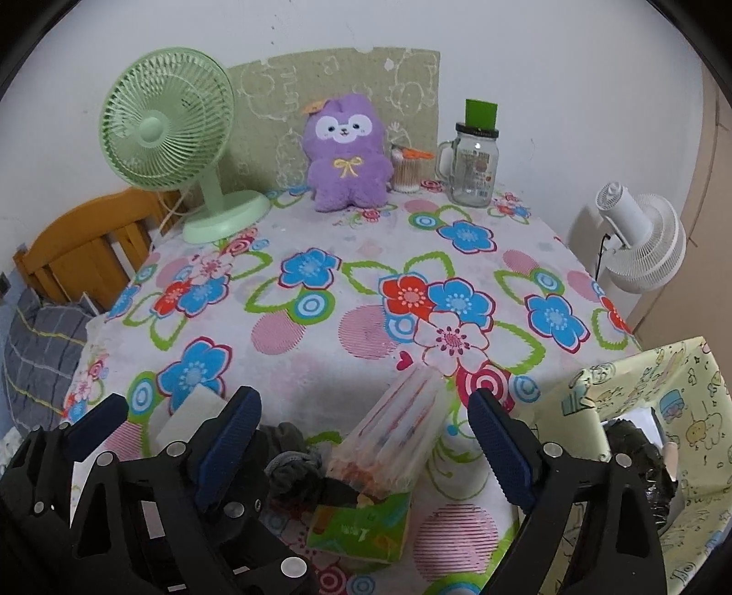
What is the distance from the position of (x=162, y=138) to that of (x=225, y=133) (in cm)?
8.8

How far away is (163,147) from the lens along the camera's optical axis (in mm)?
240

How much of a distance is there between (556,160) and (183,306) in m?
0.783

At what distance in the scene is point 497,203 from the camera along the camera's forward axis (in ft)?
1.456

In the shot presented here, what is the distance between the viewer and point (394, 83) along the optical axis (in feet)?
1.264

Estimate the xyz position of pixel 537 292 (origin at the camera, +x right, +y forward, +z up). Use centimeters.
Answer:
(20.1, 28.1, 2.5)

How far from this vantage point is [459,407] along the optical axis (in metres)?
0.198

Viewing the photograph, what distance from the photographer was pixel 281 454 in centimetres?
14.2

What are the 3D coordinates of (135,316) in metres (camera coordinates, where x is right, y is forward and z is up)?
(-0.303, 0.284, -0.003)

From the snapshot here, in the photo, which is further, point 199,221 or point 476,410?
point 199,221

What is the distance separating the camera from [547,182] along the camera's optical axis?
521mm

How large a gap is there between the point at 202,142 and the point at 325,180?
19.6cm

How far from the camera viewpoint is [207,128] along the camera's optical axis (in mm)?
255

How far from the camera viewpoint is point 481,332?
0.806 ft

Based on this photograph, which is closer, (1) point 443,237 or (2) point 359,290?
(2) point 359,290

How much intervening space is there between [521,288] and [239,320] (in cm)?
31.0

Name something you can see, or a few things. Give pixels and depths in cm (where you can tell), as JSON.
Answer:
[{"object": "clear packet", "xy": [397, 435]}, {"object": "white fan", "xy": [640, 242]}, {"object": "green tissue pack", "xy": [361, 522], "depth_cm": 12.5}, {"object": "yellow patterned box", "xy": [640, 440]}]

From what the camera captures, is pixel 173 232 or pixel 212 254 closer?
pixel 212 254
